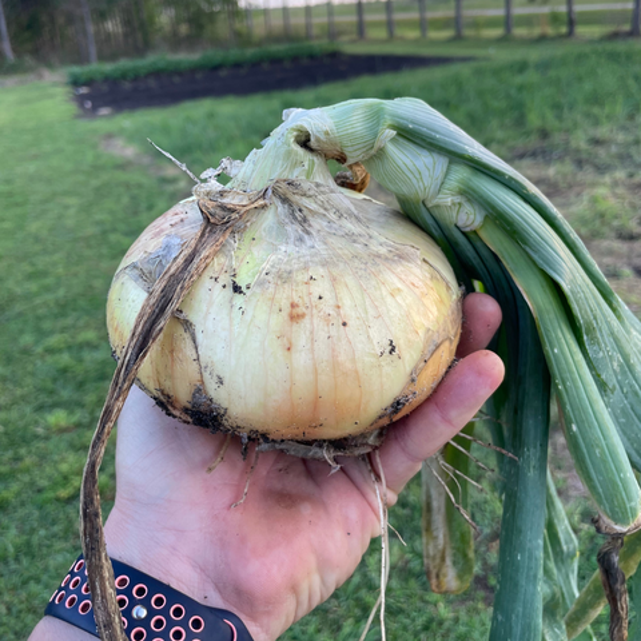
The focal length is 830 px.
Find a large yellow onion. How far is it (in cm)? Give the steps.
Pixel: (297, 317)
Opposite edges: (110, 327), (460, 309)
Size in pixels = √((460 − 110)² + (327 − 309)²) = 350 px
Real size ≈ 14.0 cm
Distance = focal length × real size ÷ size in pixels = 830 × 14.0 ÷ 350 = 33.2 cm
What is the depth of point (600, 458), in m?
0.335
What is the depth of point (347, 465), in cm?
35.9
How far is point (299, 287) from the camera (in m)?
0.330
